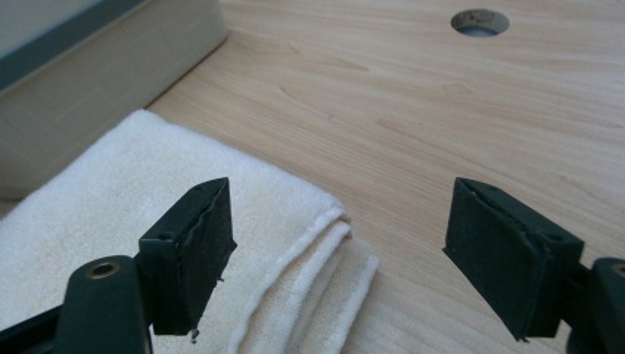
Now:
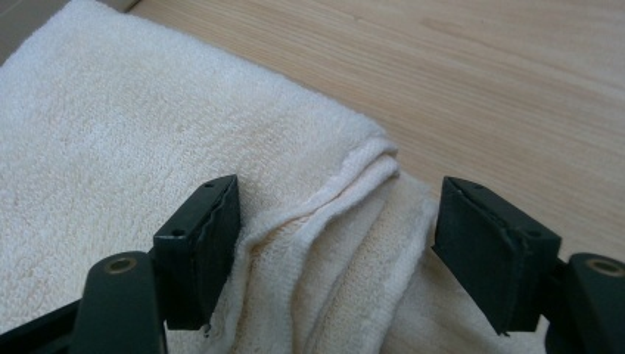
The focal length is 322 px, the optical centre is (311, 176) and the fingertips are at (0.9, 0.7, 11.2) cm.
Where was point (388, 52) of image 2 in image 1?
[352, 144]
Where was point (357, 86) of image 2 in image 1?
[329, 170]
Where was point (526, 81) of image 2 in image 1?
[449, 170]
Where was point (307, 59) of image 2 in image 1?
[292, 147]
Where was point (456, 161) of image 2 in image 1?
[397, 228]
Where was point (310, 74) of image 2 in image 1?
[294, 159]
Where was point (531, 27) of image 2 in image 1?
[453, 129]
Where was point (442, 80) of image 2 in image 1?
[390, 167]
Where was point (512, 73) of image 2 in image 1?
[439, 163]
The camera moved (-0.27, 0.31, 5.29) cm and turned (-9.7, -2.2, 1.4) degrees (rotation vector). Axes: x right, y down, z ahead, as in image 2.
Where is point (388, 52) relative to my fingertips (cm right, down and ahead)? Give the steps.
Same point in image 1: (352, 144)
Lens distortion: small
Without the rotation = (352, 144) rotated by (9.7, 2.2, -1.4) degrees = (365, 86)
Shift in y = 86 - 52 = 34 px
Pixels from centre = 86 - 176 = -90 px
Depth = (focal length × move down - pixels from centre × move ahead) / shift = (322 × 0.31 - (-90) × 5.29) / 34 = (99.82 - (-476.1)) / 34 = 575.92 / 34 = 16.9 cm
Right of the camera = (x - centre x) × depth / focal length = (388 - 311) × 16.9 / 322 = 4.0 cm
Down from the camera = (y - centre y) × depth / focal length = (52 - 176) × 16.9 / 322 = -6.5 cm
From the fingertips = (right, down, depth) - fingertips = (4.0, -6.5, 16.9) - (0.9, 0.7, 11.2) = (3.1, -7.2, 5.7) cm
Is that point where the fingertips would close? no
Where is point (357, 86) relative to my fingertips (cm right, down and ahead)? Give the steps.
Same point in image 1: (329, 170)
Lens distortion: small
Without the rotation = (329, 170) rotated by (9.7, 2.2, -1.4) degrees = (341, 114)
Shift in y = 114 - 86 = 28 px
Pixels from centre = 114 - 176 = -62 px
Depth = (focal length × move down - pixels from centre × move ahead) / shift = (322 × 0.31 - (-62) × 5.29) / 28 = (99.82 - (-327.98)) / 28 = 427.8 / 28 = 15.3 cm
Right of the camera = (x - centre x) × depth / focal length = (357 - 311) × 15.3 / 322 = 2.2 cm
Down from the camera = (y - centre y) × depth / focal length = (86 - 176) × 15.3 / 322 = -4.3 cm
From the fingertips = (right, down, depth) - fingertips = (2.2, -4.3, 15.3) - (0.9, 0.7, 11.2) = (1.3, -5.0, 4.1) cm
Is that point where the fingertips would close? no
